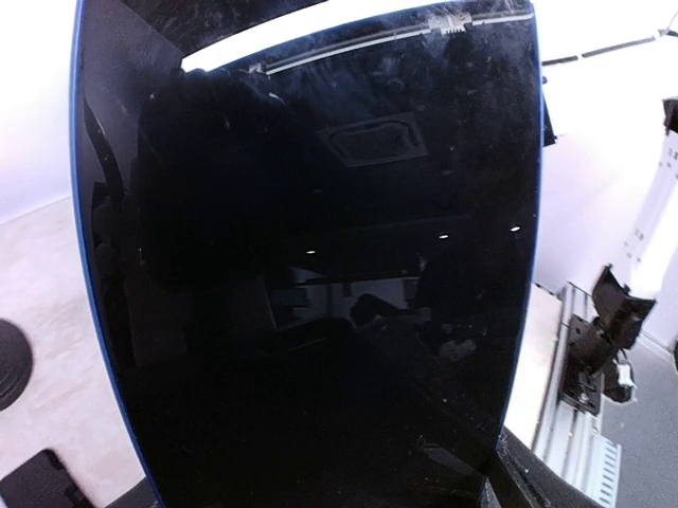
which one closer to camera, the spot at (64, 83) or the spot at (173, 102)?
the spot at (173, 102)
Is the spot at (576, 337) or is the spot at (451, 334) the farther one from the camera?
the spot at (576, 337)
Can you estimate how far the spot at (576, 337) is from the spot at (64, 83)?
0.853m
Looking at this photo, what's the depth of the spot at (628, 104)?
0.454m
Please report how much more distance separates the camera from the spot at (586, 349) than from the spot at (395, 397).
0.366m
